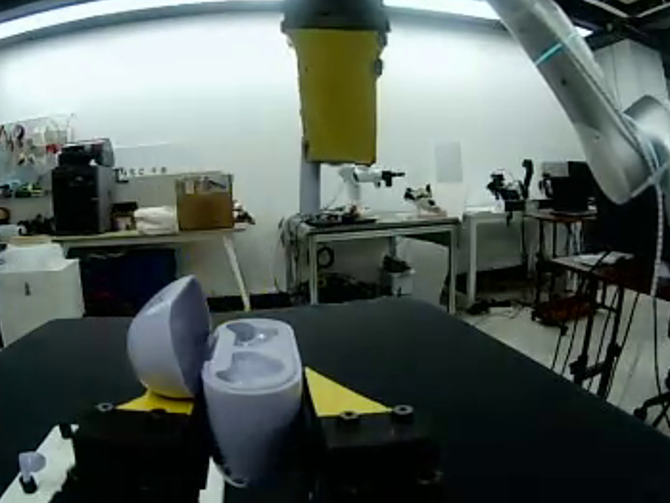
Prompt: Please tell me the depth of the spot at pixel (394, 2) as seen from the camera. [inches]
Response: about 110.8 inches

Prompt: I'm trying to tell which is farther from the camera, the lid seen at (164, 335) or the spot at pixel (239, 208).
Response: the spot at pixel (239, 208)

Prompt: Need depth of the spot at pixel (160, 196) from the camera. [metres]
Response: about 2.745 metres

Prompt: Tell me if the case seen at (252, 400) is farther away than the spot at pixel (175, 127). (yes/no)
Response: no

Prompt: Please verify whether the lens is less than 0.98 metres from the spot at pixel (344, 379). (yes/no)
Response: yes

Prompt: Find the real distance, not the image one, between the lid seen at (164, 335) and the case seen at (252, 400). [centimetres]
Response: about 2.6 centimetres

